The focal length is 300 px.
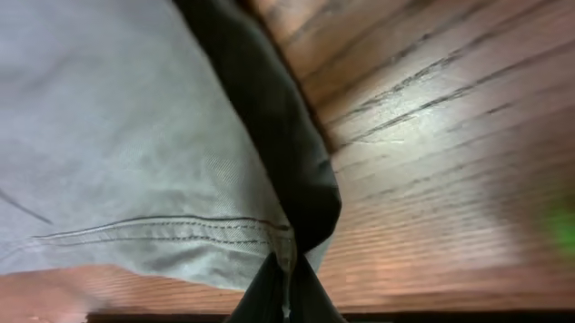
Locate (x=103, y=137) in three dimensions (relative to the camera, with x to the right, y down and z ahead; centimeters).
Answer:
(-9.3, -1.2, 14.7)

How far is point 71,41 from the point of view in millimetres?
112

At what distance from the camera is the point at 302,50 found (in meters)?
0.089

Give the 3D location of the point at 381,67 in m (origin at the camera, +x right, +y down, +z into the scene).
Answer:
(0.028, -0.027, 0.086)

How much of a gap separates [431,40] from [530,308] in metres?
0.145

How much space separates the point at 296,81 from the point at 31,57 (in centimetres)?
11.6

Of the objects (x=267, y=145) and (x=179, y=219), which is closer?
(x=267, y=145)

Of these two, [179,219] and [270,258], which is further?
[179,219]

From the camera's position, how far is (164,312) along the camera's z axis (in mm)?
339

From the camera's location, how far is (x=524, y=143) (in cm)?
8.9

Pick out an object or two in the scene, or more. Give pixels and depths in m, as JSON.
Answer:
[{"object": "grey shorts", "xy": [115, 135], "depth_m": 0.143}]

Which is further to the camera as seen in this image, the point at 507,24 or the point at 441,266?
the point at 441,266

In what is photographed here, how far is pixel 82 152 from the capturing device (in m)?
0.161

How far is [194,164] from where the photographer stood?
0.142m

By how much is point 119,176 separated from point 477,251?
0.609 feet

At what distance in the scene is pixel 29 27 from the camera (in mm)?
112

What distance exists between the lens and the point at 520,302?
14.2cm

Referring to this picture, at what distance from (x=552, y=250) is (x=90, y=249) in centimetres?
31.2
